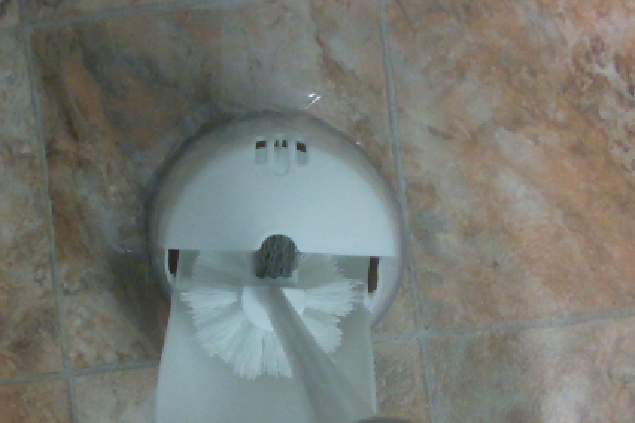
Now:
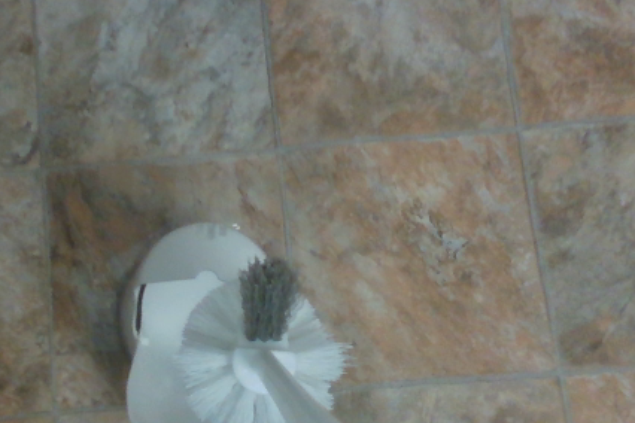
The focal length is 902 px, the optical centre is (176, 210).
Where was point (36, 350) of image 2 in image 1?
[36, 289]
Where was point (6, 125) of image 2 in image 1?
out of view
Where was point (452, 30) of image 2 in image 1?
out of view
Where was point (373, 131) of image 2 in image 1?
out of view
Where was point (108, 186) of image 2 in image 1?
[120, 46]
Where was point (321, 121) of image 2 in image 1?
out of view
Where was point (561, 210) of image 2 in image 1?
out of view
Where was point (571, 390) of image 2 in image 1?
out of view
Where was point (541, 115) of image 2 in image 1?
out of view
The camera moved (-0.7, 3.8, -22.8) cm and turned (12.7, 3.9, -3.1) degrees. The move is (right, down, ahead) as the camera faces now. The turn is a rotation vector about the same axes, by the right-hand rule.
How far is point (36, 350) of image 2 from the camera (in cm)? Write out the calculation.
Match in image 1: (36, 289)
Lens distortion: small
With the camera's turn undone = (36, 289) rotated by (-12.7, -3.9, 3.1) degrees = (-46, 490)
Shift in y = 490 - 350 = 140 px
Pixels from centre = 490 - 210 = 280 px
Depth = (focal length * move down - pixels from centre * move ahead) / shift = (902 * 3.8 - 280 * (-22.8)) / 140 = (3427.6 - (-6384)) / 140 = 9811.6 / 140 = 70.1 cm
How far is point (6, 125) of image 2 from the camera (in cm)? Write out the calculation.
Match in image 1: out of view, so can't triangulate
Depth: about 73.8 cm
